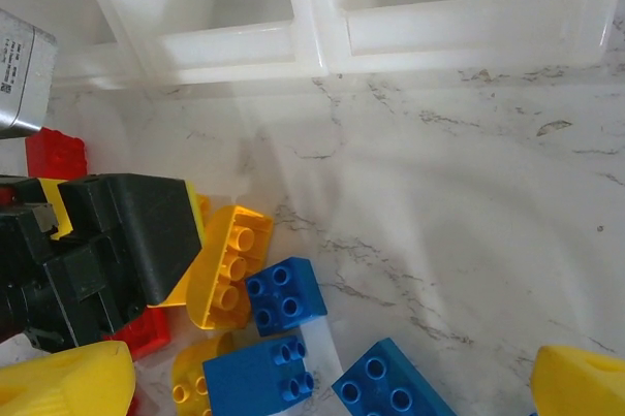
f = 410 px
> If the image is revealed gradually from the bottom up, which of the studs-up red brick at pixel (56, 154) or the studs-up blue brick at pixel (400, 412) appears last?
The studs-up red brick.
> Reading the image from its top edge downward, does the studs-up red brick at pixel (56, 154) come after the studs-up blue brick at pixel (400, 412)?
No.
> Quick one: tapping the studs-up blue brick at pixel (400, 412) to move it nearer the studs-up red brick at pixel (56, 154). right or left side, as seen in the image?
Right.
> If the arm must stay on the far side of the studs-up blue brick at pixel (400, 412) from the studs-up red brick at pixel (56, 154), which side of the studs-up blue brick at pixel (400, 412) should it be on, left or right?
Right.
